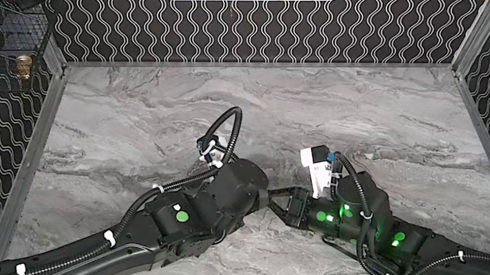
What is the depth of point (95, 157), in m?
1.034
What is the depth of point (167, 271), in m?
0.864
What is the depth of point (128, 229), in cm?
50.5
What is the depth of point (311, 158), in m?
0.729
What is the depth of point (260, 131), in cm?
108.0
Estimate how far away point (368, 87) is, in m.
1.177
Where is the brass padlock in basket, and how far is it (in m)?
(24, 61), 0.821 m
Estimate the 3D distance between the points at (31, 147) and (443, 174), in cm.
103.7
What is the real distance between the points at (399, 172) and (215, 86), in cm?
52.7
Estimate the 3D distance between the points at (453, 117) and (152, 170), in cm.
79.2
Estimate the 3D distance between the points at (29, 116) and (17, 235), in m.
0.337
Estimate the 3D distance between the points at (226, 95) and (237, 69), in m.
0.103
